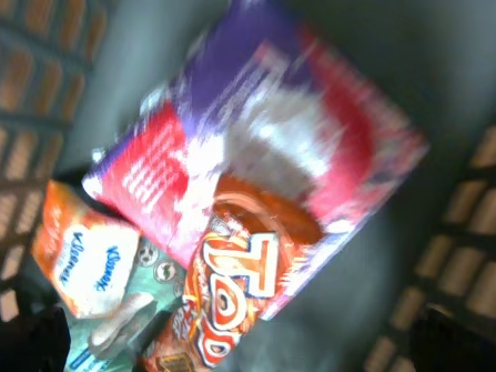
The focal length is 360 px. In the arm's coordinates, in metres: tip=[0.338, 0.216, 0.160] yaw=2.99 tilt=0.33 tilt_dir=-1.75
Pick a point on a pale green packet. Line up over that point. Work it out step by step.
Pale green packet: at (102, 354)
Spot straight below the gripper: (234, 260)
Offset right in the image ≈ -0.075 m
Offset up in the image ≈ -0.067 m
Image right, in the arm's axes = (cos(yaw), sin(yaw)) = (cos(2.99), sin(2.99)) = (-0.989, 0.151)
Image up, in the arm's axes = (-sin(yaw), cos(yaw)) = (-0.151, -0.989)
Move = offset right * image right + offset up * image up = -0.075 * (-0.989, 0.151) + (-0.067) * (-0.151, -0.989) = (0.084, 0.055) m
New position = tip + move = (0.338, 0.216) + (0.084, 0.055) = (0.422, 0.271) m
Length of the move = sqrt(0.084^2 + 0.055^2) = 0.100 m
Lined up already (within 0.02 m)? 0.100 >= 0.02, so no
